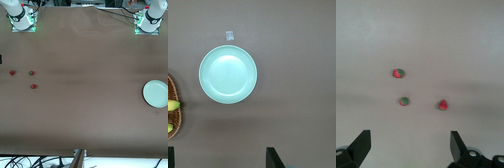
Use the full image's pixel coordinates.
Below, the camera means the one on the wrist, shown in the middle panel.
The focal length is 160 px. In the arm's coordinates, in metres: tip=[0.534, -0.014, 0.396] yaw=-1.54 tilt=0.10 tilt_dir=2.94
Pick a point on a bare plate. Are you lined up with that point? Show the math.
Bare plate: pixel (228, 74)
Spot straight below the gripper: (230, 87)
Gap right in the image ≈ -0.007 m
Gap up in the image ≈ 0.048 m
Image right, in the arm's axes = (cos(yaw), sin(yaw)) = (cos(-1.54), sin(-1.54)) = (0.031, -1.000)
Image up, in the arm's axes = (-sin(yaw), cos(yaw)) = (1.000, 0.031)
Move = gap right · image right + gap up · image up = -0.007 · (0.031, -1.000) + 0.048 · (1.000, 0.031) = (0.048, 0.008) m
Target = tip + move = (0.534, -0.014) + (0.048, 0.008) = (0.582, -0.006) m
Length of the move = √(0.048² + 0.008²) = 0.049 m
Lined up (within 0.02 m)? 0.049 ≥ 0.02, so no
